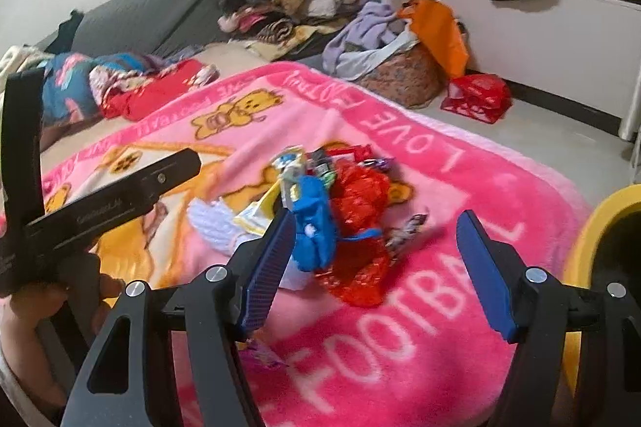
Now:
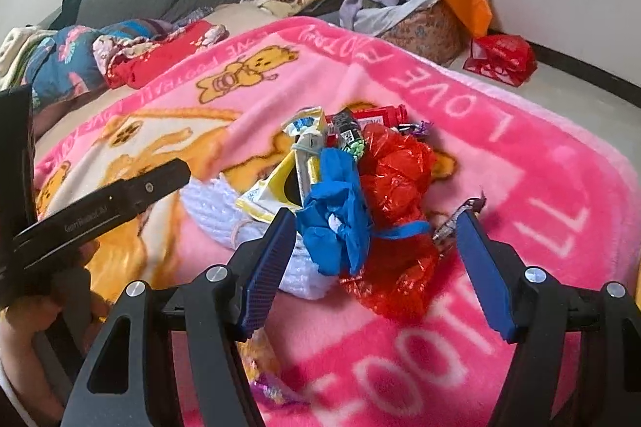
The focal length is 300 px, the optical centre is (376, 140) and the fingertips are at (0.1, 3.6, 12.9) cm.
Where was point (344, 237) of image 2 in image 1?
[317, 240]
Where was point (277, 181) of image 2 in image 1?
[267, 203]
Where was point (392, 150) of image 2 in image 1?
[356, 178]
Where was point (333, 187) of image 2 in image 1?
[308, 202]
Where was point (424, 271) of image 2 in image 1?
[377, 269]
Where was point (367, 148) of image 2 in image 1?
[336, 177]
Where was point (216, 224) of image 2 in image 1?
[218, 235]
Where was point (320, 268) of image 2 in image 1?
[299, 265]
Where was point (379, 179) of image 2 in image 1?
[344, 200]
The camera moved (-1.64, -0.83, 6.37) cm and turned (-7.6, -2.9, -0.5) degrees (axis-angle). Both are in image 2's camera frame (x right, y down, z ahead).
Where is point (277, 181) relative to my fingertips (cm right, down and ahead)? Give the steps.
Match in image 1: (267, 203)
Lens distortion: too large to triangulate
Depth by eye ≈ 22.0 cm
Right of the camera ≈ -7.6 cm
Down from the camera ≈ 3.2 cm
Offset = (right, down, depth) - fingertips = (-7.6, 3.2, 22.0) - (0.1, 3.6, 12.9) = (-7.7, -0.4, 9.1) cm
Is that point where the fingertips would close? no
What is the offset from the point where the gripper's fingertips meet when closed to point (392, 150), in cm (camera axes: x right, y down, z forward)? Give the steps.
Match in image 1: (356, 178)
Lens distortion: small
Without the rotation = (356, 178) rotated by (7.6, 2.9, 0.5) degrees = (371, 138)
Parallax in x = 371 - 392 = -21 px
Pixels from centre = 371 - 376 = -5 px
Depth = (focal length · move right - pixels from centre · move ahead) / parallax = (300 · (-1.64) - (-5) · 6.37) / (-21) = (-492 - (-31.85)) / (-21) = -460.15 / (-21) = 21.9 cm
Right of the camera = (x - centre x) · depth / focal length = (392 - 376) · 21.9 / 300 = 1.2 cm
Down from the camera = (y - centre y) · depth / focal length = (150 - 140) · 21.9 / 300 = 0.7 cm
Offset = (right, down, depth) - fingertips = (1.2, 0.7, 21.9) - (0.1, 3.6, 12.9) = (1.1, -2.9, 9.0) cm
Is that point where the fingertips would close? no
